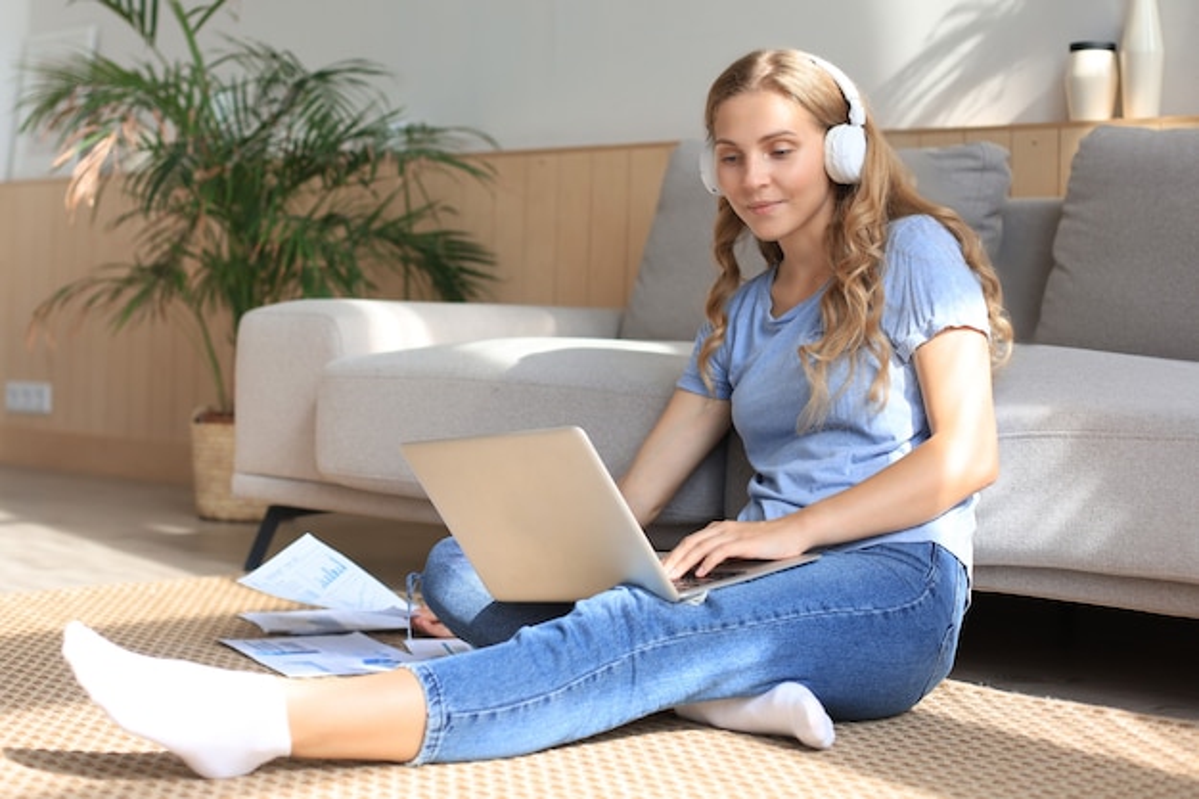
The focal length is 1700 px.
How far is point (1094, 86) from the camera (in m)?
3.068
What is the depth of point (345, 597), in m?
2.346
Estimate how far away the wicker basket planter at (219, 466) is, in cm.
387.5
